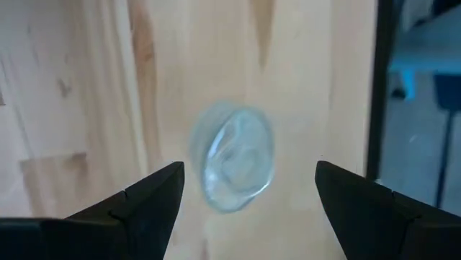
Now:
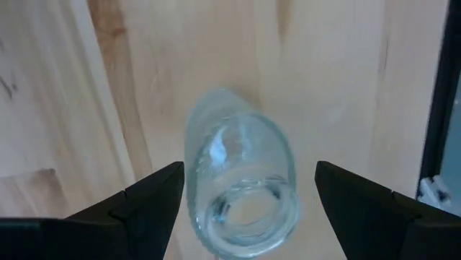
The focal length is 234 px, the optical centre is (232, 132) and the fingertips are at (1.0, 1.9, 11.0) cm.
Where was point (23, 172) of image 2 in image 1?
[60, 154]
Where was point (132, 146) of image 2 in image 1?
[149, 143]
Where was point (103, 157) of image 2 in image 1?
[125, 149]
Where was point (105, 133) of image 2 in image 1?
[130, 129]
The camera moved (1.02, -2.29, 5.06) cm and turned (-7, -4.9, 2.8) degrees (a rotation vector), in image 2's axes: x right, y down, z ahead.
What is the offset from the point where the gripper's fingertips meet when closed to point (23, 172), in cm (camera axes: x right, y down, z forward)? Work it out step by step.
Match in image 1: (60, 154)
Lens distortion: small
With the camera's turn undone = (60, 154) rotated by (7, 4.9, -2.8) degrees = (90, 132)
Disparity in x = 90 - 23 = 67 px
Pixels from centre = 90 - 232 = -142 px
Depth = (focal length * move right - pixels from centre * move ahead) / disparity = (234 * 1.02 - (-142) * 5.06) / 67 = (238.68 - (-718.52)) / 67 = 957.2 / 67 = 14.3 cm
Right of the camera = (x - centre x) * depth / focal length = (23 - 232) * 14.3 / 234 = -12.8 cm
Down from the camera = (y - centre y) * depth / focal length = (172 - 132) * 14.3 / 234 = 2.4 cm
Offset = (right, down, depth) - fingertips = (-12.8, 2.4, 14.3) - (1.0, 1.9, 11.0) = (-13.8, 0.5, 3.3) cm
Would closing now pinch that exact spot? no
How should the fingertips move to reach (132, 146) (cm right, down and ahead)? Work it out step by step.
Match in image 1: (149, 143)
Lens distortion: small
With the camera's turn undone = (149, 143) rotated by (7, 4.9, -2.8) degrees = (171, 118)
Disparity in x = 171 - 132 = 39 px
Pixels from centre = 171 - 232 = -61 px
Depth = (focal length * move right - pixels from centre * move ahead) / disparity = (234 * 1.02 - (-61) * 5.06) / 39 = (238.68 - (-308.66)) / 39 = 547.34 / 39 = 14.0 cm
Right of the camera = (x - centre x) * depth / focal length = (132 - 232) * 14.0 / 234 = -6.0 cm
Down from the camera = (y - centre y) * depth / focal length = (146 - 132) * 14.0 / 234 = 0.8 cm
Offset = (right, down, depth) - fingertips = (-6.0, 0.8, 14.0) - (1.0, 1.9, 11.0) = (-7.0, -1.1, 3.0) cm
Would closing now pinch that exact spot? no
